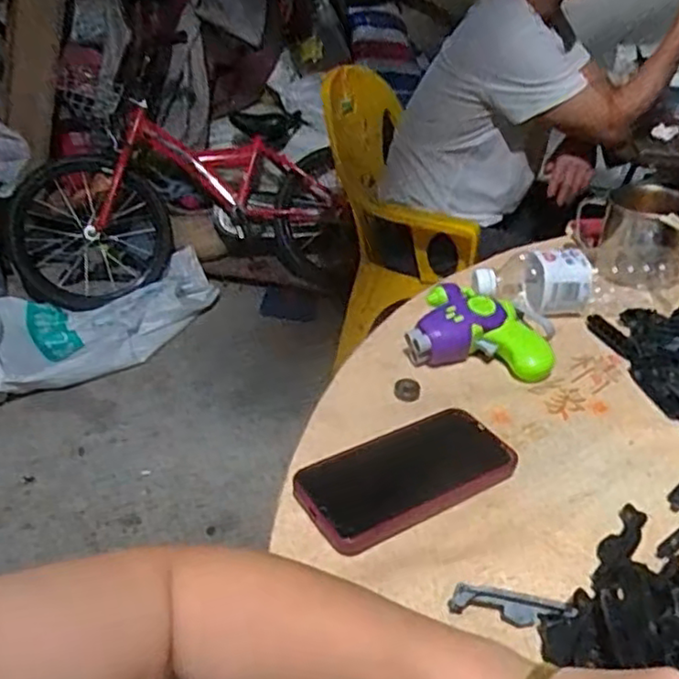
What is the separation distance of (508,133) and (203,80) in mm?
1004

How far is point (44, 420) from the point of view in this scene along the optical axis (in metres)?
1.55

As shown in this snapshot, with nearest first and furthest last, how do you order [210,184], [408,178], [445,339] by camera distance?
[445,339], [408,178], [210,184]

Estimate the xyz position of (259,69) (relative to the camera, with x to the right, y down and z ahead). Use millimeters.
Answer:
(-229, -772, 1907)

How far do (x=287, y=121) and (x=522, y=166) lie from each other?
0.80 m

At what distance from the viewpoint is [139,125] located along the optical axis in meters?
1.80

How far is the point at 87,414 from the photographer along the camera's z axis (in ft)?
5.17

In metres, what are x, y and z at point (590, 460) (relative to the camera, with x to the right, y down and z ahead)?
(0.194, 0.094, 0.516)

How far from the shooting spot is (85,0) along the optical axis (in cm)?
172.3

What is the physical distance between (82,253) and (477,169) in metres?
1.15

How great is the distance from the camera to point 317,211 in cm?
204.2

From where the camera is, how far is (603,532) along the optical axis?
1.494 feet

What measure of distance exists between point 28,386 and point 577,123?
1338 millimetres

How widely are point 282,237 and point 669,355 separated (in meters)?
1.53

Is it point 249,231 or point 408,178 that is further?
point 249,231

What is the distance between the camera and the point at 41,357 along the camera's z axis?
1644 mm

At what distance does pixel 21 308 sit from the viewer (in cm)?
172.7

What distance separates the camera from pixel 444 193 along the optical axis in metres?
1.49

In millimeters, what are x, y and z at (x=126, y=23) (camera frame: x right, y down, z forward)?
(-591, -878, 1854)

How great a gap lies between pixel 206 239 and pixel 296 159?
362 millimetres

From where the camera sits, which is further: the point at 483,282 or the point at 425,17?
the point at 425,17

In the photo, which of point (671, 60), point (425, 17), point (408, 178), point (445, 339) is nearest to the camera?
point (445, 339)

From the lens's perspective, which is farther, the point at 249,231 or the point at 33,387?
the point at 249,231
